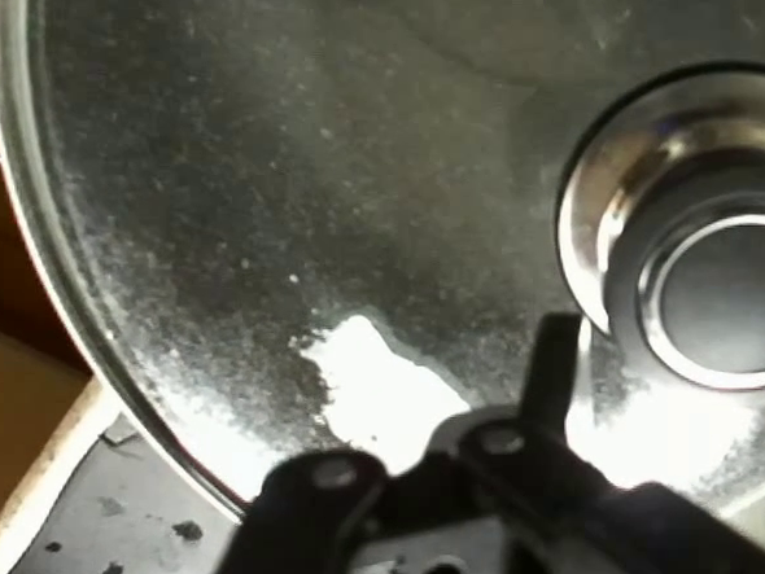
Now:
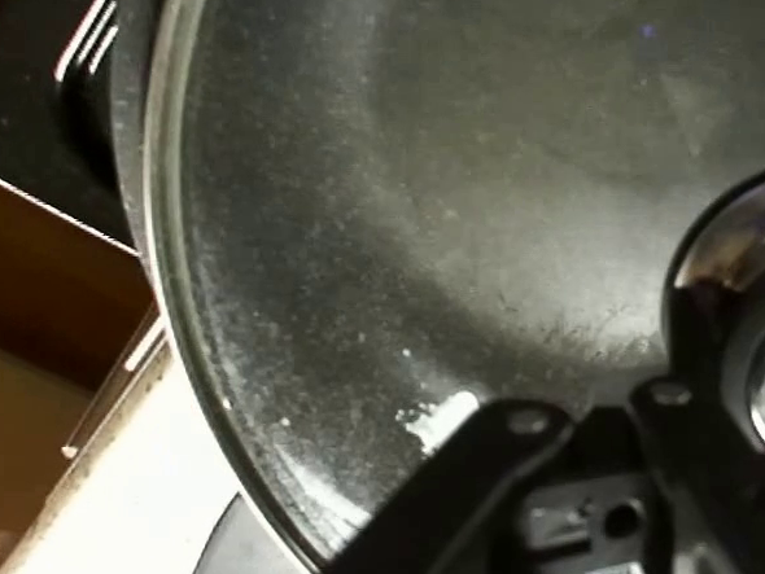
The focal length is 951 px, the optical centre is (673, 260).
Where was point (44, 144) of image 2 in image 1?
out of view
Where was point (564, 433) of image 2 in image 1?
on the gripper
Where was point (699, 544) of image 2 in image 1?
on the gripper
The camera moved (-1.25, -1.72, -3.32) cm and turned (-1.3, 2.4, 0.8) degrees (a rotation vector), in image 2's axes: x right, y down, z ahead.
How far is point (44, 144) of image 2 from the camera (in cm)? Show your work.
Match in image 1: out of view, so can't triangulate
Estimated depth: about 26.1 cm
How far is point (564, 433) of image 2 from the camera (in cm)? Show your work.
Match in image 1: it moves with the camera, so can't triangulate
Estimated depth: about 11.7 cm
